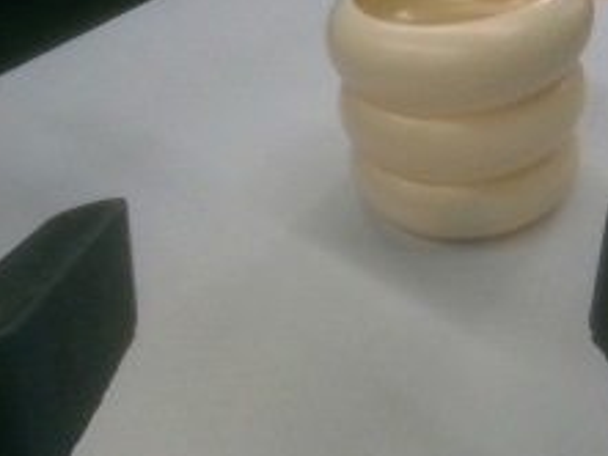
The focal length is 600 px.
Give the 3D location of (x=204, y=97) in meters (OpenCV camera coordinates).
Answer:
(-0.068, -0.090, 0.408)

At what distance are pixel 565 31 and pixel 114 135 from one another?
0.947 ft

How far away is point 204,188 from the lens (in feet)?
1.086

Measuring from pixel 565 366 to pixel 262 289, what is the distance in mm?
124

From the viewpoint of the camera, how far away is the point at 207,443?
8.53 inches

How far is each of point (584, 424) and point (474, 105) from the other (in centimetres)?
11.2

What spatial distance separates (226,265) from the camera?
282mm

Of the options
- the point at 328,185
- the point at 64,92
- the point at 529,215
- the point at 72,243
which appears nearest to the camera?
the point at 72,243

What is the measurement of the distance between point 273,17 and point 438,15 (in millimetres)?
237

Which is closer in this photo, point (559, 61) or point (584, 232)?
point (559, 61)

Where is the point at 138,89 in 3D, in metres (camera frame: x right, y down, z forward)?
(-0.121, -0.103, 0.436)

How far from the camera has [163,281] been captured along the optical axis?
0.282 metres

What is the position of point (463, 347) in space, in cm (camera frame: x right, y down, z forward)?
(5.9, 4.4, 22.5)

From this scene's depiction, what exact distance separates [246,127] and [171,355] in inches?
6.59

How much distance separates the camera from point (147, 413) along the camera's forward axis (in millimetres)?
231

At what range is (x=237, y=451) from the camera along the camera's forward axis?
8.35 inches

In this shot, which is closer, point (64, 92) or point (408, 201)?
point (408, 201)

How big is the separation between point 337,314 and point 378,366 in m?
0.031

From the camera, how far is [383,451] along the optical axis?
0.202 meters

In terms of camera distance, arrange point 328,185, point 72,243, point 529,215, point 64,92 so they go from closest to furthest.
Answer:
point 72,243 → point 529,215 → point 328,185 → point 64,92

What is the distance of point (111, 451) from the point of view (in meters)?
0.222

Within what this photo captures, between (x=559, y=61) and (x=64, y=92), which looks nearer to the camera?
(x=559, y=61)

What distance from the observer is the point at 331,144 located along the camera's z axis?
0.339 m
